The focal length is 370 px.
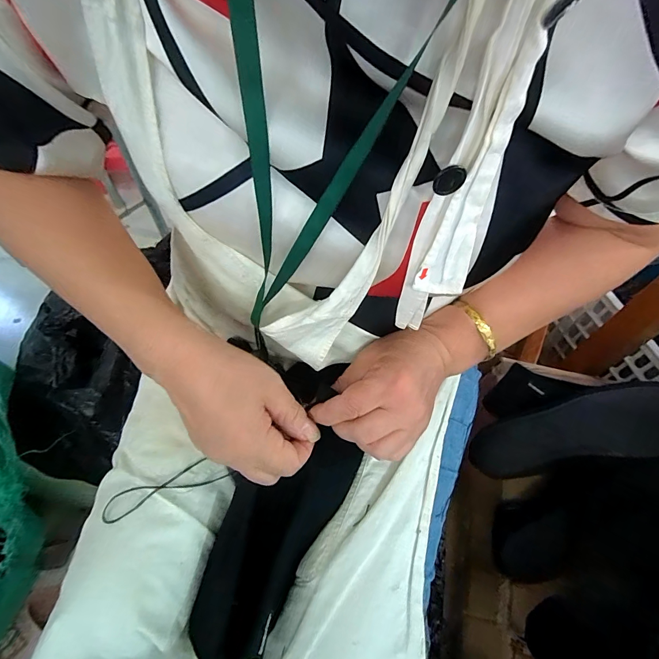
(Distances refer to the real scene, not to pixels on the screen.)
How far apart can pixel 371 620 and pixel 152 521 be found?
18.3cm

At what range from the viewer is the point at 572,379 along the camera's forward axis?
0.571 metres

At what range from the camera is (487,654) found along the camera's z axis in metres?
0.411

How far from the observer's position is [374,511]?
0.947ft

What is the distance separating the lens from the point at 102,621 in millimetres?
261

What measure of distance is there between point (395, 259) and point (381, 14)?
0.345 feet

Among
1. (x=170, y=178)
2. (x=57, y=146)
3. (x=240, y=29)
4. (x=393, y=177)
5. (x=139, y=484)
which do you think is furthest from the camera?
(x=139, y=484)

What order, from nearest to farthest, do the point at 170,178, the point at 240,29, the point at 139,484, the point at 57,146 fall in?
the point at 240,29
the point at 170,178
the point at 57,146
the point at 139,484

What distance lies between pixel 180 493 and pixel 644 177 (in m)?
0.393

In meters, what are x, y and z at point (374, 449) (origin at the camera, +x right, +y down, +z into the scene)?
(0.035, 0.092, 0.272)

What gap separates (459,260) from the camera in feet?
0.649

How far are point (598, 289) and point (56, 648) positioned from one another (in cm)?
48.5

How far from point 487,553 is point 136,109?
54.3 cm

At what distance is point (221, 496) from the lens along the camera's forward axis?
1.053 ft

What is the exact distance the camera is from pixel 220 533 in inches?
12.06

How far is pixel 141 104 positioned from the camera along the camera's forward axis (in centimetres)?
18.4

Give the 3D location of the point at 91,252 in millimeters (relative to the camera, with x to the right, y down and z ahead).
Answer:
(-158, -50, 258)

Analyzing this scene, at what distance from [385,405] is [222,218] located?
16.6 centimetres

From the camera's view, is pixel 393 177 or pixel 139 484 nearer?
pixel 393 177

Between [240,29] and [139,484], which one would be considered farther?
[139,484]

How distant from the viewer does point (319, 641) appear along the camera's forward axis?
24.9 centimetres

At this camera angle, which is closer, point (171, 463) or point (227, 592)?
point (227, 592)

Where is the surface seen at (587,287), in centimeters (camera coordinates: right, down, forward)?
(20.8, -3.3, 28.6)
